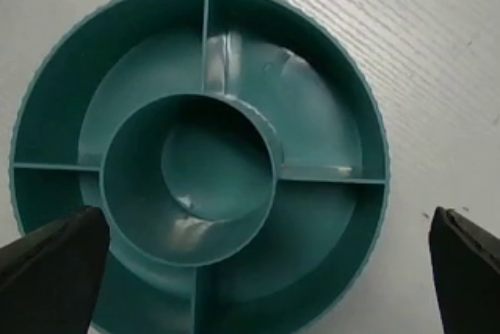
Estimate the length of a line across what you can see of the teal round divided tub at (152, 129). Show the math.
True size: about 15.1 cm
Edge pixels: (86, 17), (318, 314)
Apparent size = sqrt((318 - 86)^2 + (314 - 17)^2) = 377 px
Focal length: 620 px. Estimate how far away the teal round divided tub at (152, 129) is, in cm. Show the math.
Depth = focal length * true size / apparent size = 620 * 15.1 / 377 = 24.8 cm
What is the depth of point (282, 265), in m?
0.301
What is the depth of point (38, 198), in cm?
25.1
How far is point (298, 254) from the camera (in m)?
0.301
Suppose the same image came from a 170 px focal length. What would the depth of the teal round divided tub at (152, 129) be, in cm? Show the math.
Depth = focal length * true size / apparent size = 170 * 15.1 / 377 = 6.8 cm
